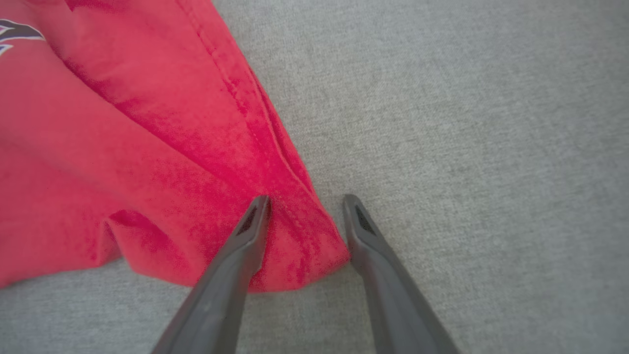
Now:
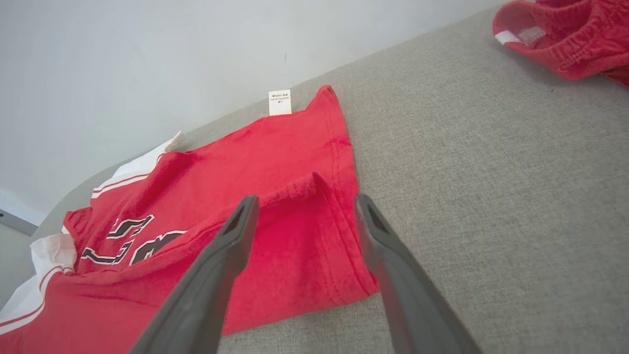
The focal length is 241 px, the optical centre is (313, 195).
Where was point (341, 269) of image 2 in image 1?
[216, 47]
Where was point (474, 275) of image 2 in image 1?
[342, 36]
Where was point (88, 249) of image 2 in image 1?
out of view
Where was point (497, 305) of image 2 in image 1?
[357, 54]
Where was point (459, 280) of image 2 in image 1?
[328, 40]
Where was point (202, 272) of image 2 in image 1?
on the gripper
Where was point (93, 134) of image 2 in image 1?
out of view
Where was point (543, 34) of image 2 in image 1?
out of view
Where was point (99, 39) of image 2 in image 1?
out of view
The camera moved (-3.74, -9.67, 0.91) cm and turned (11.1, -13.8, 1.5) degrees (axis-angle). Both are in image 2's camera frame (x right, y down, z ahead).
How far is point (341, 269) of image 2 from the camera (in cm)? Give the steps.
Same point in image 1: (216, 47)
Lens distortion: small
Without the rotation = (216, 47) rotated by (-11.1, 13.8, -1.5) degrees = (281, 113)
Shift in y = 113 - 269 = -156 px
Pixels from centre = 113 - 195 = -82 px
Depth = (focal length * move down - pixels from centre * move ahead) / shift = (241 * (-9.67) - (-82) * 0.91) / (-156) = (-2330.47 - (-74.62)) / (-156) = -2255.85 / (-156) = 14.5 cm
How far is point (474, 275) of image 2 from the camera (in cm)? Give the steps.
Same point in image 1: (342, 36)
Lens distortion: small
Without the rotation = (342, 36) rotated by (-11.1, 13.8, -1.5) degrees = (394, 88)
Shift in y = 88 - 275 = -187 px
Pixels from centre = 88 - 195 = -107 px
Depth = (focal length * move down - pixels from centre * move ahead) / shift = (241 * (-9.67) - (-107) * 0.91) / (-187) = (-2330.47 - (-97.37)) / (-187) = -2233.1 / (-187) = 11.9 cm
